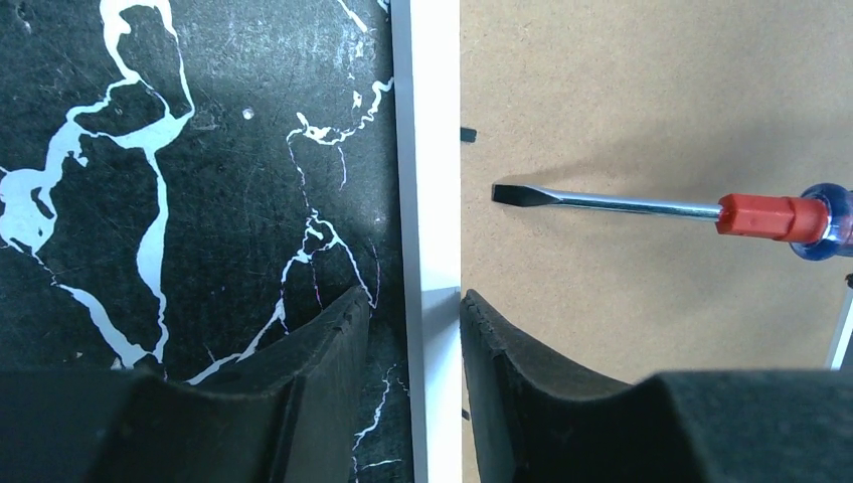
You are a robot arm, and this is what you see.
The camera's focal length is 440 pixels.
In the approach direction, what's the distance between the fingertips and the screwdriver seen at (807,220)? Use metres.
0.006m
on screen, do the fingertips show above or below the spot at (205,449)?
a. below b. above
b
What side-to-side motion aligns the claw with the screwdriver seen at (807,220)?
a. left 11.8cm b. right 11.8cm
b
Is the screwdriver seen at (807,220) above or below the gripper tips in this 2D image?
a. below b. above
b
